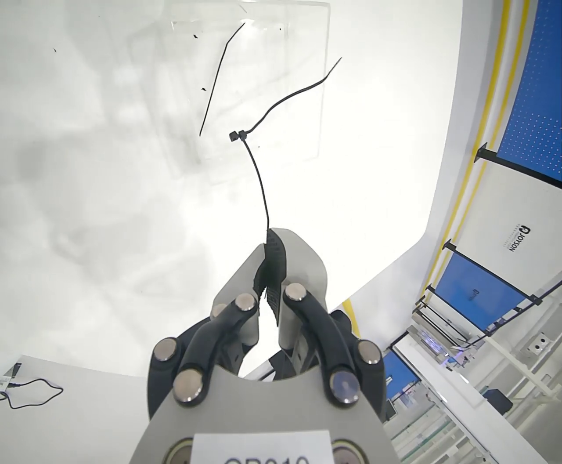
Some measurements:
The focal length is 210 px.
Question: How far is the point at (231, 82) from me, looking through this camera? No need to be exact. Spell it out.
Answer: fifteen centimetres

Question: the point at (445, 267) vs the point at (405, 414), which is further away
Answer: the point at (405, 414)

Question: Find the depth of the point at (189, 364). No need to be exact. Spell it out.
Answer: six centimetres

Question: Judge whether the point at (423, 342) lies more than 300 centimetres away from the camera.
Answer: yes

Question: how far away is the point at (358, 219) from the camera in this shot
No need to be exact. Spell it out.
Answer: thirty-three centimetres

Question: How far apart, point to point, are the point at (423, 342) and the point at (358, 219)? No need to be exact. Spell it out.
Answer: four hundred ninety-nine centimetres

